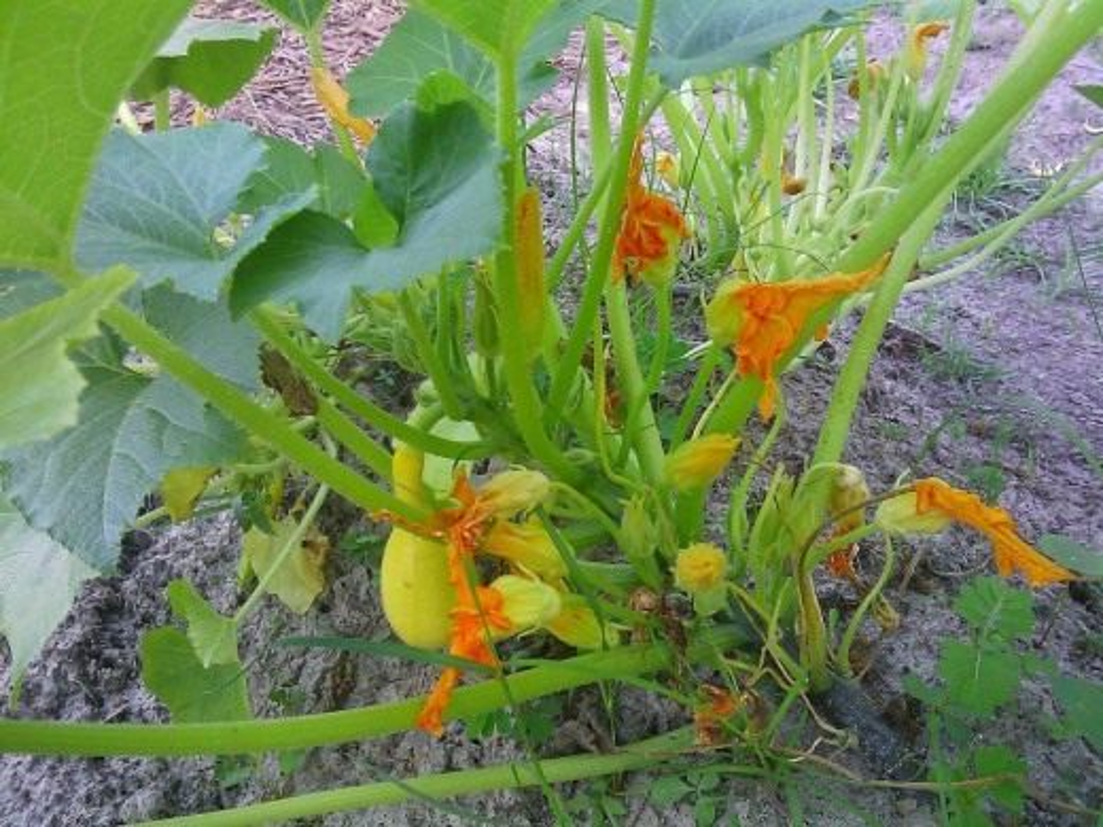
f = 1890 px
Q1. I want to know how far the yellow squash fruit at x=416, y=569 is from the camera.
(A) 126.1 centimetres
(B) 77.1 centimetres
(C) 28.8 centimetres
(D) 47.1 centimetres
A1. (A) 126.1 centimetres

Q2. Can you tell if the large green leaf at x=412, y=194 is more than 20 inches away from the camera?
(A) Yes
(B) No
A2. (A) Yes

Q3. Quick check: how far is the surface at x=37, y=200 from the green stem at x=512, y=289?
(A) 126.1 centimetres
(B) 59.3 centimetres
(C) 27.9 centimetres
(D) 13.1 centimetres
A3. (C) 27.9 centimetres

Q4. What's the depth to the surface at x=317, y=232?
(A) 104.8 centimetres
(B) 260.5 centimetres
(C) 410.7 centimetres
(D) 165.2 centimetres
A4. (A) 104.8 centimetres

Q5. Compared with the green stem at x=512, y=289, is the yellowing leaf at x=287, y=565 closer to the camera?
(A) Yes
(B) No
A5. (B) No

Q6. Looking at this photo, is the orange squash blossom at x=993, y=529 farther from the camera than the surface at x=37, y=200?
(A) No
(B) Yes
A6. (B) Yes

